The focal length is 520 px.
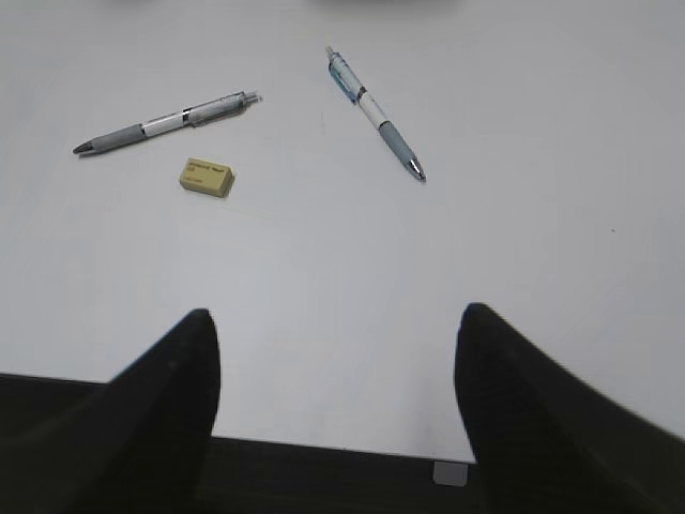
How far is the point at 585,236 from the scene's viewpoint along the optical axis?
36.7 cm

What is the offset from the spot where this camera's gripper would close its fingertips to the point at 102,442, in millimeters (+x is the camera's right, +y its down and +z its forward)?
(-31, 2, -51)

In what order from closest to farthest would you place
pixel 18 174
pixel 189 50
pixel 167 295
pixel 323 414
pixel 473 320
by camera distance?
pixel 473 320 → pixel 323 414 → pixel 167 295 → pixel 18 174 → pixel 189 50

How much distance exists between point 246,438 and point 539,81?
13.63 inches

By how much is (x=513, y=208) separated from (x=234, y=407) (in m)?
0.232

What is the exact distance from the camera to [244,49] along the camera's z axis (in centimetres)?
44.9

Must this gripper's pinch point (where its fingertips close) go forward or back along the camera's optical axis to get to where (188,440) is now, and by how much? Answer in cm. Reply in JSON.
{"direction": "back", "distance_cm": 2.1}

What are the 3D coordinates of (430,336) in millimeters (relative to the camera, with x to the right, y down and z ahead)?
(56, 64, 338)

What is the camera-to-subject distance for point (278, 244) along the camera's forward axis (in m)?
0.369

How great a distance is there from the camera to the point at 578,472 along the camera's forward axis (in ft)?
0.217

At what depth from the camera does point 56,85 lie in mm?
436

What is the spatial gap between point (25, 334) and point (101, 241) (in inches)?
2.99

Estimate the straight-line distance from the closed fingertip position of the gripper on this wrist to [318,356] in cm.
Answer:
22.0

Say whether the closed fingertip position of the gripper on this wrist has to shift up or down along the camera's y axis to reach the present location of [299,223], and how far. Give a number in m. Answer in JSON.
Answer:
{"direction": "up", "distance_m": 0.035}

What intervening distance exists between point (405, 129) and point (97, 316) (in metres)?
0.258

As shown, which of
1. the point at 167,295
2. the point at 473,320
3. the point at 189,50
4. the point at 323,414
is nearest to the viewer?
the point at 473,320

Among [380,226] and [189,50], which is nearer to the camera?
[380,226]

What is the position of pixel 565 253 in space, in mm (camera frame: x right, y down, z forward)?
(152, 11, 362)

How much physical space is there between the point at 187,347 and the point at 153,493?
0.082 ft

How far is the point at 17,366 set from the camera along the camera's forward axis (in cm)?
33.7

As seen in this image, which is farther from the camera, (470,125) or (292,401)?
(470,125)

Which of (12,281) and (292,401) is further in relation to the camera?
(12,281)

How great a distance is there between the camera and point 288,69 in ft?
1.442

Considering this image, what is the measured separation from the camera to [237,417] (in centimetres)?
31.9

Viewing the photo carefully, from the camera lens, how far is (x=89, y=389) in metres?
0.338

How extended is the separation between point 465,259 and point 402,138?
10.5 centimetres

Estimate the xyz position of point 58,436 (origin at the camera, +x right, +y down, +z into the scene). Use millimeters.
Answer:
(-39, 27, 72)
